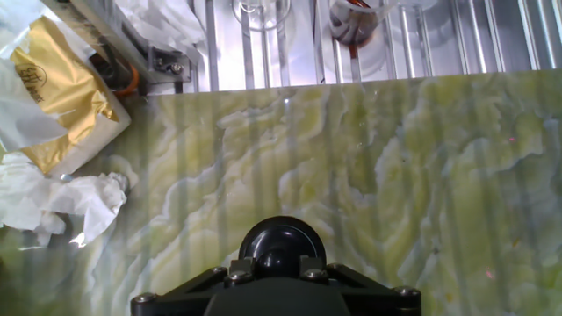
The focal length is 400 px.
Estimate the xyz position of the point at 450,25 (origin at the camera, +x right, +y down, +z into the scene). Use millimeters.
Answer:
(192, -149, 459)

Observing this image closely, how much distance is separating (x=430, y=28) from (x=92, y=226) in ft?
1.381

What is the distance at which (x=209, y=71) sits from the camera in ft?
1.463

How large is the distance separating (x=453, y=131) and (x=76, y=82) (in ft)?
1.261

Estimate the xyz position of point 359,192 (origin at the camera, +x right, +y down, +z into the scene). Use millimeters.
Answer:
(81, 41, 421)

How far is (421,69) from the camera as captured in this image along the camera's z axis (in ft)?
1.470

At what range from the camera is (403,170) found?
42.5cm

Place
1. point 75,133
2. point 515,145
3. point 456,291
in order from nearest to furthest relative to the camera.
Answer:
point 75,133
point 456,291
point 515,145

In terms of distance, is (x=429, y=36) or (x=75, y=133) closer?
(x=75, y=133)

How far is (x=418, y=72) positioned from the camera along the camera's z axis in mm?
448

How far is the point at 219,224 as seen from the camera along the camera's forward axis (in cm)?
41.5

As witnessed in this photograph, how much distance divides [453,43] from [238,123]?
0.857 ft

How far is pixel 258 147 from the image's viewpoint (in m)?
0.430

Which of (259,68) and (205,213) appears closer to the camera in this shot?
(205,213)

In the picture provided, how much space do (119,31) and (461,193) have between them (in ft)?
1.201

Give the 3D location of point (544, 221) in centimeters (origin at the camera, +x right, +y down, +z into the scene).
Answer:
(27.3, 7.0, 41.6)

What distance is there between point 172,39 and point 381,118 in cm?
23.9

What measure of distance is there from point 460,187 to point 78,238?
40.2 centimetres

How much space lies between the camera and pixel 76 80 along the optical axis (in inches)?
14.58

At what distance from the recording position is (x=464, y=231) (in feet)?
1.358

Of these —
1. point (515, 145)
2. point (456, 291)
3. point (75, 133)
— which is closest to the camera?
point (75, 133)

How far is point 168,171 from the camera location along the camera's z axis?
424 millimetres
